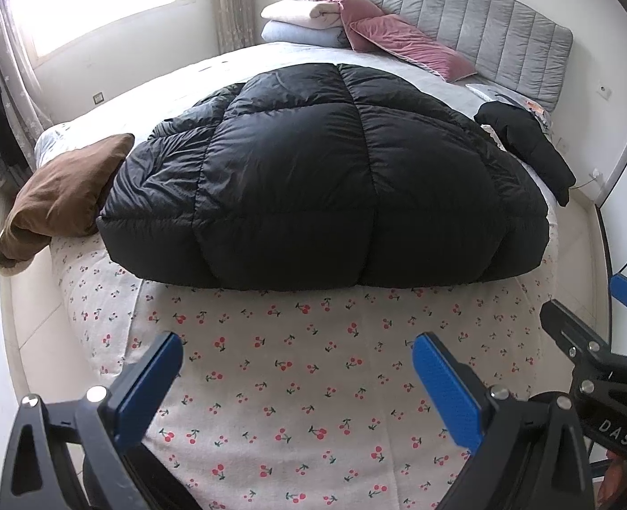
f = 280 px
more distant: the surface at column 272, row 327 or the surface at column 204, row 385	the surface at column 272, row 327
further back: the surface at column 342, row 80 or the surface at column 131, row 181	the surface at column 342, row 80
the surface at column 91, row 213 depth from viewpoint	38 centimeters
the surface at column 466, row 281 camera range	32 centimeters
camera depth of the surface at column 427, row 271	30 centimeters
